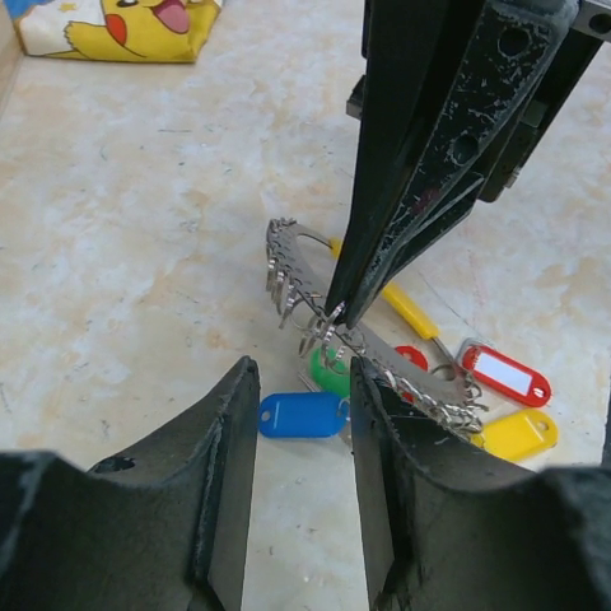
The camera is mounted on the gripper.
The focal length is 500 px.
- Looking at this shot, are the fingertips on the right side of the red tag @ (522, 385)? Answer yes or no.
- No.
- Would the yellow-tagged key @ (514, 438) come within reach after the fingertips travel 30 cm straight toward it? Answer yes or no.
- Yes.
